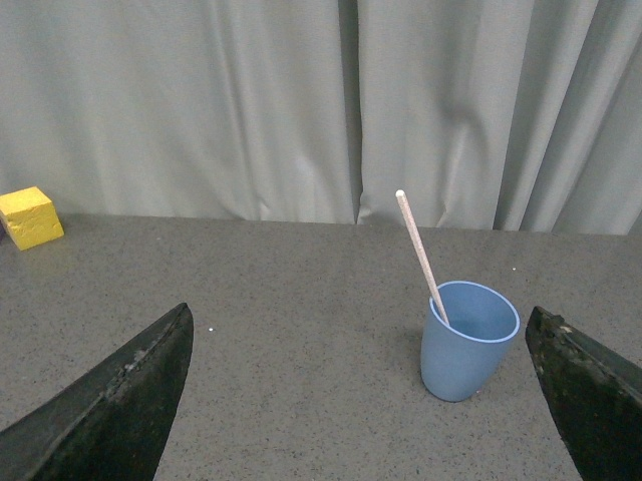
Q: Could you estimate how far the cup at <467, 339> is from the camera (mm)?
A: 324 millimetres
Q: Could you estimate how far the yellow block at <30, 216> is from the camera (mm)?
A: 561 millimetres
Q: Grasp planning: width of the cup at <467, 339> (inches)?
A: 2.8 inches
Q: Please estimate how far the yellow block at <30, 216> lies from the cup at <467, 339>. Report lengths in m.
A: 0.592 metres
